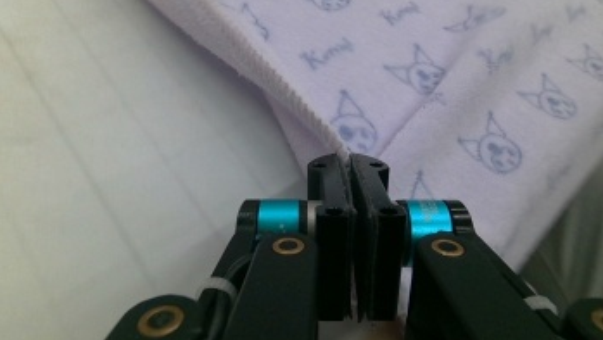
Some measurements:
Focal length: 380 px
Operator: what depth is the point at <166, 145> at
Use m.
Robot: The depth is 0.118 m.
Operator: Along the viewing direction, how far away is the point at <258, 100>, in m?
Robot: 0.129 m from the camera.
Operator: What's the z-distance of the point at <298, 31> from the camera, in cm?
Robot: 15.4 cm.
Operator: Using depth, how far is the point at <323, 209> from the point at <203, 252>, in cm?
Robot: Around 4.3 cm, point to point.
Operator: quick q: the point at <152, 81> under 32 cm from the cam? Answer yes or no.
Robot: yes
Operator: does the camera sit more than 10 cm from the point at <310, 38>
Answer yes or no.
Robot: yes
